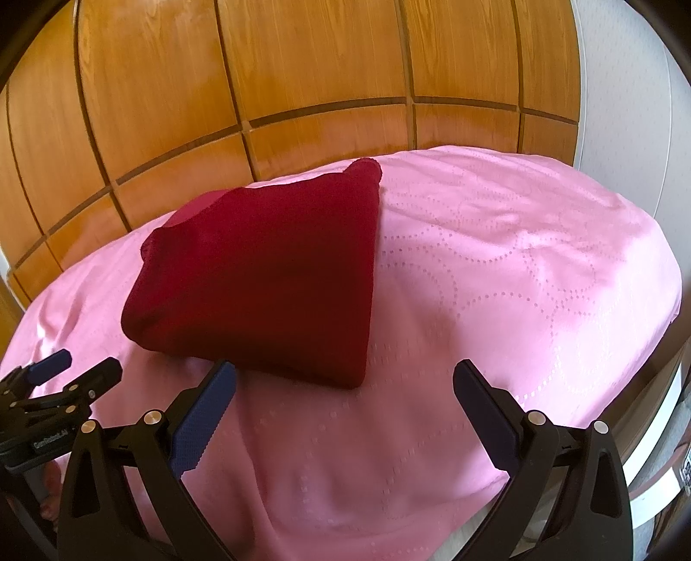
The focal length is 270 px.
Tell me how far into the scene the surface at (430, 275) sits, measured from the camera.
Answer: I'd estimate 24.0 centimetres.
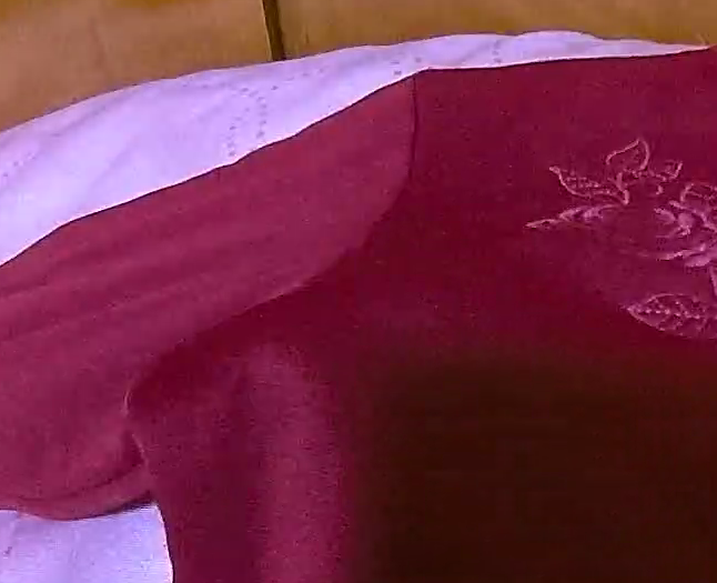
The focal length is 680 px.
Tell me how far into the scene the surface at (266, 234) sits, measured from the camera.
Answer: I'd estimate 19.8 centimetres.
